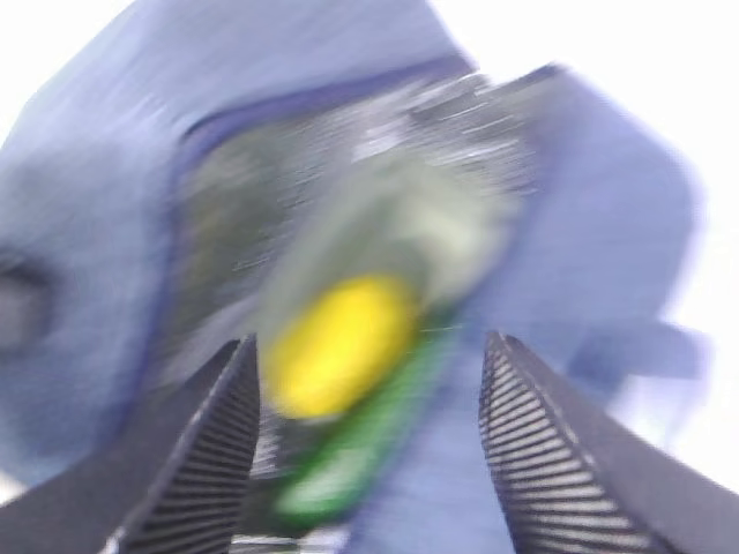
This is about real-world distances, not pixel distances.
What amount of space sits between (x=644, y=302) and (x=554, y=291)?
0.04 m

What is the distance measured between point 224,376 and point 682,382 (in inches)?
8.69

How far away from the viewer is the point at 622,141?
0.28 metres

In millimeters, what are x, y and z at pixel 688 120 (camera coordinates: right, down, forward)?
(147, -63, 266)

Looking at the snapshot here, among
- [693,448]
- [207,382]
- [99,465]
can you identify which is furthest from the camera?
[693,448]

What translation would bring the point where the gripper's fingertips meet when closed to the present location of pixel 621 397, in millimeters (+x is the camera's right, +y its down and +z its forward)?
(114, 39, 137)

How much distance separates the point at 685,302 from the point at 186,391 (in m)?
0.23

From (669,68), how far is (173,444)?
0.939 ft

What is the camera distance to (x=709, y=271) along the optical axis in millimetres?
249

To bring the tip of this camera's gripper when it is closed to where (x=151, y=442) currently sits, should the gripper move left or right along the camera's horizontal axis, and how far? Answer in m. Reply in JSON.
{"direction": "left", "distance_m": 0.029}

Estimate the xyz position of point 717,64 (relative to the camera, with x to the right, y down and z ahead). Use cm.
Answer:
(16.1, -9.0, 26.6)

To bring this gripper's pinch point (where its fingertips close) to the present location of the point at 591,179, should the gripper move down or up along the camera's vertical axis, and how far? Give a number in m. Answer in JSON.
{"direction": "up", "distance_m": 0.064}

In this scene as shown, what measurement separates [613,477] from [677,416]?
0.680ft

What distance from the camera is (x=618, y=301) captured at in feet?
0.88

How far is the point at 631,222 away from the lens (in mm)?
271

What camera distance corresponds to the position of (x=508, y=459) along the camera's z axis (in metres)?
0.10

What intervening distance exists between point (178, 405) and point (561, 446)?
0.06m

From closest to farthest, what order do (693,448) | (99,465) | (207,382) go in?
(99,465), (207,382), (693,448)

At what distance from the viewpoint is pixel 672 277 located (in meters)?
0.26

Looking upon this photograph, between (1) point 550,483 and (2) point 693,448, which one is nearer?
(1) point 550,483

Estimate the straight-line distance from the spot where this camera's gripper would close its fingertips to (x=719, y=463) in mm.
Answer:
195

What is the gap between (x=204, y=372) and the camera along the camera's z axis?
101mm

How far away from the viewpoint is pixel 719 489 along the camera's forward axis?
6.8 centimetres

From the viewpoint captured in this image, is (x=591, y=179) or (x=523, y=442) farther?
(x=591, y=179)

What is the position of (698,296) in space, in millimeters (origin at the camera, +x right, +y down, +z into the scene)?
(142, 17, 250)

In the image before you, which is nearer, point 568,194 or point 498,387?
point 498,387

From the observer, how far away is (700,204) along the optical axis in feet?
0.84
